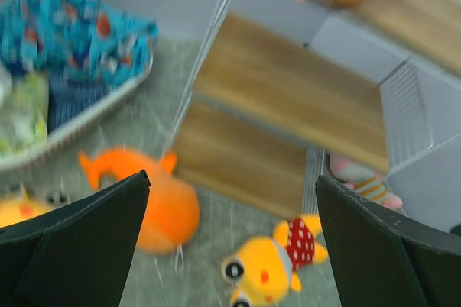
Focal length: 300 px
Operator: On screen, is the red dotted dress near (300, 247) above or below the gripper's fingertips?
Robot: Below
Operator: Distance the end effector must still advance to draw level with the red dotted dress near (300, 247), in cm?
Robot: 11.4 centimeters
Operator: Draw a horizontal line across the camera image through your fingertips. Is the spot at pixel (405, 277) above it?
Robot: No
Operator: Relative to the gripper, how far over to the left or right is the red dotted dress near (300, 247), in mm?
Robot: Right 103 millimeters
